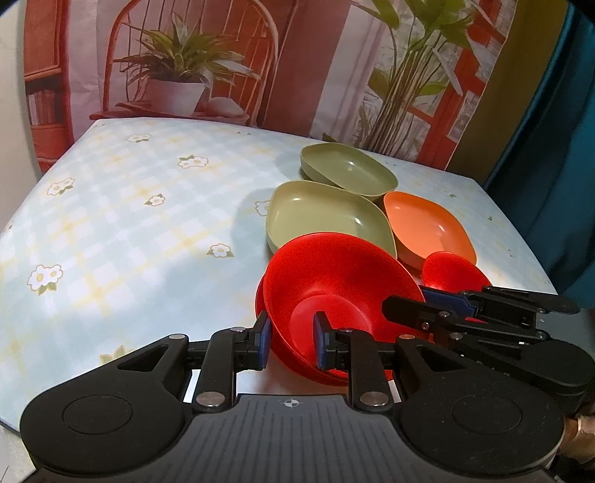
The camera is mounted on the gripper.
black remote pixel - Black remote not found
camera range to the pale green square plate at (327, 219) - 32.5 cm
the red bowl at (334, 275) camera depth - 21.2 cm
